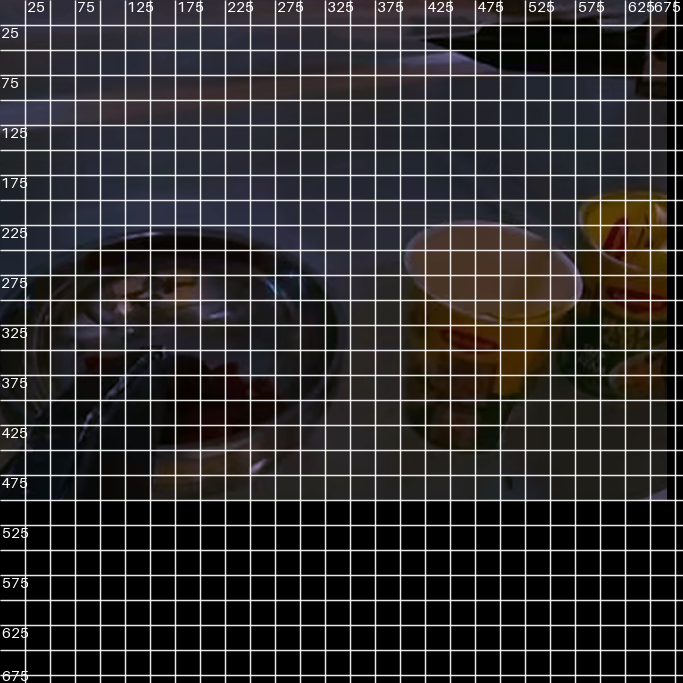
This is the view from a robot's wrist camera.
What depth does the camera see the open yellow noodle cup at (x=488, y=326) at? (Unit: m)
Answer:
0.371m
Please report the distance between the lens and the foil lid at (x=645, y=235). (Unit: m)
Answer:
0.455m
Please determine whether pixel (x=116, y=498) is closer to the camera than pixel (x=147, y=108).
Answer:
Yep
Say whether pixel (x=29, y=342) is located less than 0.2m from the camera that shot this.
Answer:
Nope
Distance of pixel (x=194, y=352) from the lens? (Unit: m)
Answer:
0.421m
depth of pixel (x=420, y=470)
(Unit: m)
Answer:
0.420m
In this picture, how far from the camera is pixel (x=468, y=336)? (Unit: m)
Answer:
0.377m
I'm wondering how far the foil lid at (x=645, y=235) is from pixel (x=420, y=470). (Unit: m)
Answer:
0.182m
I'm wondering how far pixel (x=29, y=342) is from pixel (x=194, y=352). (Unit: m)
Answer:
0.081m
